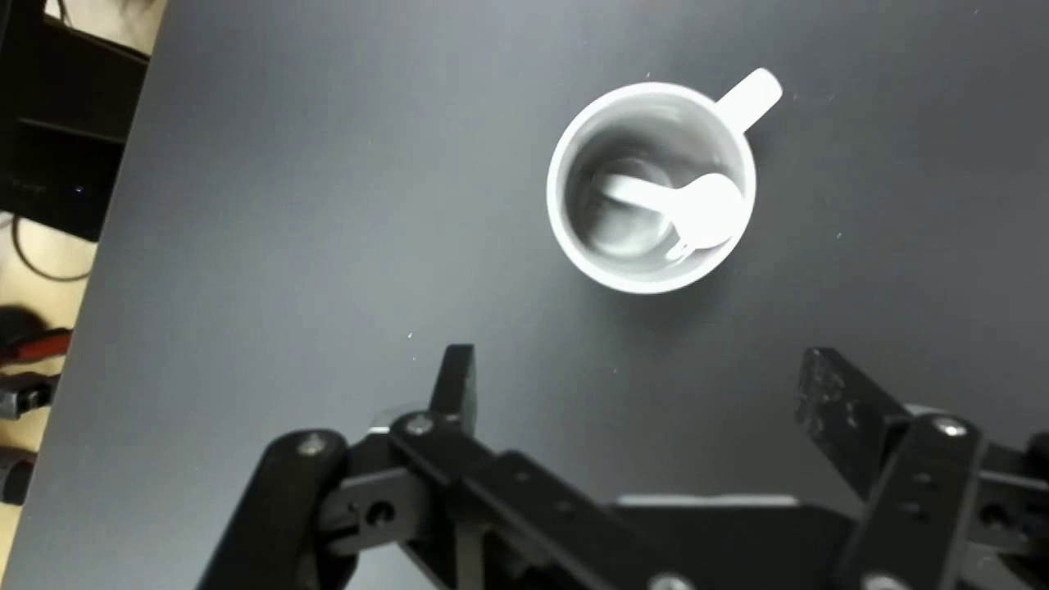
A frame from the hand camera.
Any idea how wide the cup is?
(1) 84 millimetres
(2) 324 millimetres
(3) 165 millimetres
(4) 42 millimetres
1
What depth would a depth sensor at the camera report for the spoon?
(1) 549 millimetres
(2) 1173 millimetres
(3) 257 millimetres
3
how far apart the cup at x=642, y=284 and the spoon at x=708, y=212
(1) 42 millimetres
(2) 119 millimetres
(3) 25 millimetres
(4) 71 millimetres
1
